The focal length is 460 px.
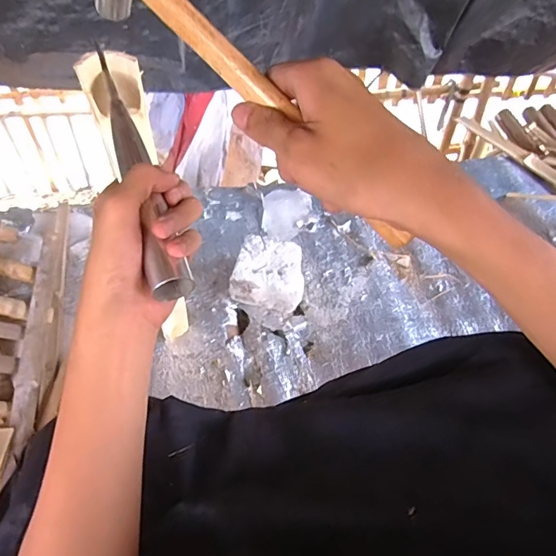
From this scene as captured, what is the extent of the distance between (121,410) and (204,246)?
634 mm

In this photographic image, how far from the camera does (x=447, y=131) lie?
62.05 inches

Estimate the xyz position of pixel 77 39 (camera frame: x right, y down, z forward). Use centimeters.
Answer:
(-49.1, -58.2, 111.5)

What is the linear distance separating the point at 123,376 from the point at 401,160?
232 mm

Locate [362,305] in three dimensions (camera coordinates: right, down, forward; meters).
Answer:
(0.157, 0.051, 0.864)

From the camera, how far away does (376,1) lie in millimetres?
1208

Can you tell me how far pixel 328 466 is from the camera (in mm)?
378

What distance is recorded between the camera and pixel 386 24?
1.262 meters

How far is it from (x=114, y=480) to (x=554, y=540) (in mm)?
271

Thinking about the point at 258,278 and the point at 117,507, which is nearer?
the point at 117,507

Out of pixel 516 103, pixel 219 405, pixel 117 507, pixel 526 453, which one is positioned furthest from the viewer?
pixel 516 103

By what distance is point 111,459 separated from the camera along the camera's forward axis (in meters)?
0.310

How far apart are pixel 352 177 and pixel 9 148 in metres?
1.744

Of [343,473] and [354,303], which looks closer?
[343,473]

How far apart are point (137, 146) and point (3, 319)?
20.62 inches

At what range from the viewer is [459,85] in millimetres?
1540

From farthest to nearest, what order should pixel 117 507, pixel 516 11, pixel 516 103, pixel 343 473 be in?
pixel 516 103 > pixel 516 11 > pixel 343 473 > pixel 117 507

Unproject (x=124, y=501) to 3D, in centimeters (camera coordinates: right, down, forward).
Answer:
(-10.7, 15.6, 31.9)

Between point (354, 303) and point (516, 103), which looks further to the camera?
point (516, 103)

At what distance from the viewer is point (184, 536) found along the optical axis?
429mm

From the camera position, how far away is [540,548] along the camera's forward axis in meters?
0.267

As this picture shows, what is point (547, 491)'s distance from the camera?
264 mm

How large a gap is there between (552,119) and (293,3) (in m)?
0.755
